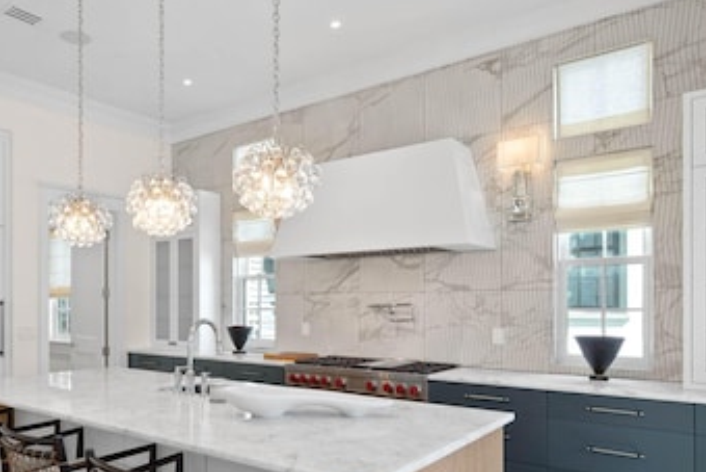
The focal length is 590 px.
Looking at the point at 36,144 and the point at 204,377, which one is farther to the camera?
the point at 36,144

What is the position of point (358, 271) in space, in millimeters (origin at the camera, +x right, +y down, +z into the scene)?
(6, 307, 4967)

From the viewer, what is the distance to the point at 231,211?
579 centimetres

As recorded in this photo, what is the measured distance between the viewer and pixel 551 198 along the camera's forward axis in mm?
4292

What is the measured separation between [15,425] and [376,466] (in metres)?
2.51

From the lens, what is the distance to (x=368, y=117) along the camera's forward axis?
5.10m

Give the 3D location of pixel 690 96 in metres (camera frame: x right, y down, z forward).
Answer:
(1.74, -0.71, 3.71)

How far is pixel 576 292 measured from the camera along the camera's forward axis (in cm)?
419

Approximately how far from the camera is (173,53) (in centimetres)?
457

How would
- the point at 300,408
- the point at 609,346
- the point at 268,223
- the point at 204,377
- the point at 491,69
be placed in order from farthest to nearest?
the point at 268,223
the point at 491,69
the point at 609,346
the point at 204,377
the point at 300,408

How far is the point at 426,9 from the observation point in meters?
4.24

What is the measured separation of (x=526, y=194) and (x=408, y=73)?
136 centimetres

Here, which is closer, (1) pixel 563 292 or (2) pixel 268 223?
(1) pixel 563 292

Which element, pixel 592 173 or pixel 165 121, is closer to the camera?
pixel 592 173

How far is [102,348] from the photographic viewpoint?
5643mm

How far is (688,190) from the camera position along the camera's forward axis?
12.0 feet

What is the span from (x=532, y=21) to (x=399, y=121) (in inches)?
42.9

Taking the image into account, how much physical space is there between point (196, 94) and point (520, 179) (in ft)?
9.68

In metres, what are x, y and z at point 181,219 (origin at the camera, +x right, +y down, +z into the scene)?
(-0.92, -0.09, 3.03)

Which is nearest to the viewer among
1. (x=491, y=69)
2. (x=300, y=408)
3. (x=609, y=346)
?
(x=300, y=408)

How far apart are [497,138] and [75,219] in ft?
9.67

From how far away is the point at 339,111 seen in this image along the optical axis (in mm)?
5272

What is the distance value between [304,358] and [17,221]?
2770 mm
